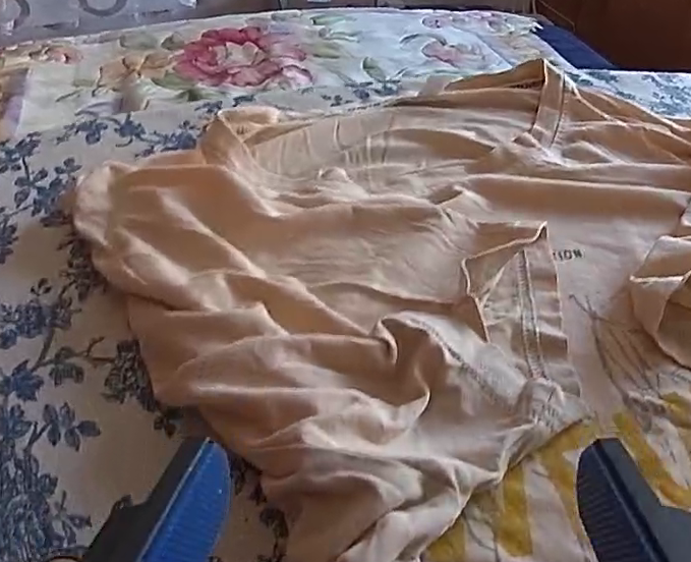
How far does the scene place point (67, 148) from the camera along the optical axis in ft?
1.165

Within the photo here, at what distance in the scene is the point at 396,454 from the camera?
0.169 m

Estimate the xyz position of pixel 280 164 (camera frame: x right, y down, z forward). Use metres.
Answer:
(-0.034, -0.060, 0.319)

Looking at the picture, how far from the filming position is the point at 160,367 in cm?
21.8

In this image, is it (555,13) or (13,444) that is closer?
(13,444)

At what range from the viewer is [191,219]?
0.263 m

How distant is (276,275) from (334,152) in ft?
0.349

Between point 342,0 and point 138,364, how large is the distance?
1780 mm

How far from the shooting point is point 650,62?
1646 millimetres

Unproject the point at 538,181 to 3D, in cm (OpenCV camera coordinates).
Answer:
(9.8, -5.1, 30.8)

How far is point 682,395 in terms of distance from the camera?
0.676ft

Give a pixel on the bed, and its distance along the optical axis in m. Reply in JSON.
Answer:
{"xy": [4, 324], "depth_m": 0.242}

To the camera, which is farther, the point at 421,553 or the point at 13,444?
the point at 13,444

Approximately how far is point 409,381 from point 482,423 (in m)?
0.028

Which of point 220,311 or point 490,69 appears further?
point 490,69

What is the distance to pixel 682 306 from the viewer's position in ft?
0.789

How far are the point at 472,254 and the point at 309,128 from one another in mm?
132

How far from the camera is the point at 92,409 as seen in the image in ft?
0.691
